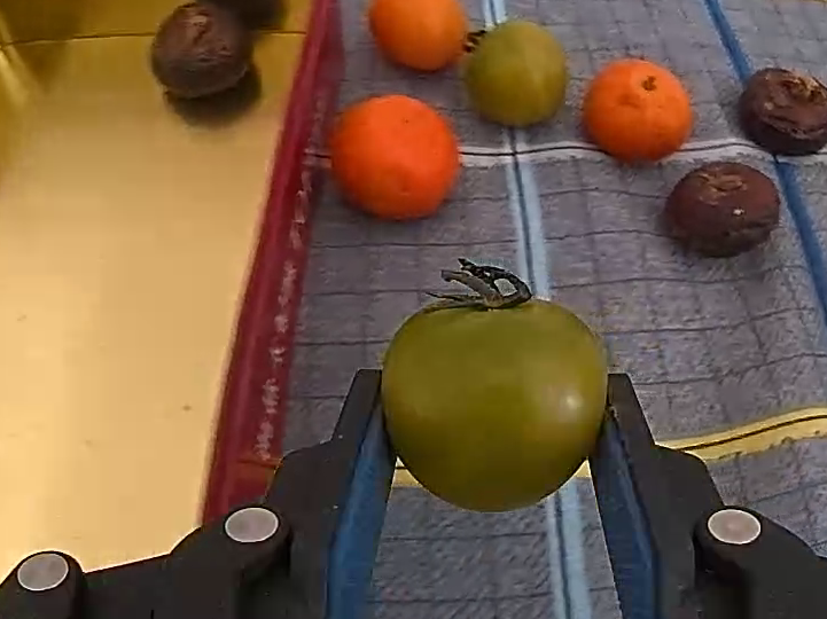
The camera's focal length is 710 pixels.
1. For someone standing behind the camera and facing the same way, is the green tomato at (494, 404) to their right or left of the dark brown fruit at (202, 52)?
Right.
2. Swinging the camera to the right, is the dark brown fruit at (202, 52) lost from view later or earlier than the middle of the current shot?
Earlier.
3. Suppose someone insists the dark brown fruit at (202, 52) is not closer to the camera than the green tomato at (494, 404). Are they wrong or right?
Right.
